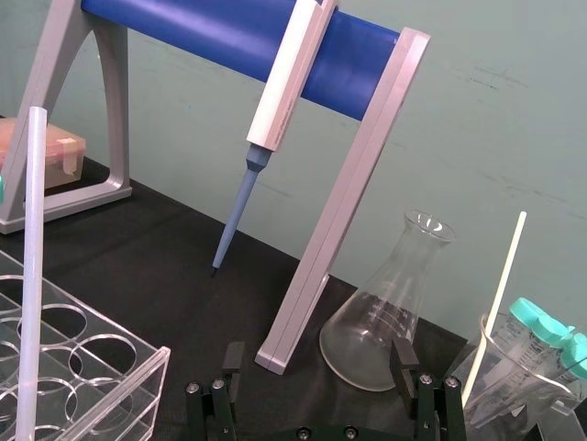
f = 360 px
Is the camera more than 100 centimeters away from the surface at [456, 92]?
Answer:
Nope
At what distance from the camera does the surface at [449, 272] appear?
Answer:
67.7 centimeters
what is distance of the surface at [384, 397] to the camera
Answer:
31.0 centimeters
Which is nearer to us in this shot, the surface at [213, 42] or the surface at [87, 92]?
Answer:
The surface at [213, 42]
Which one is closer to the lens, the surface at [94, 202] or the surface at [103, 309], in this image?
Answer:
The surface at [103, 309]
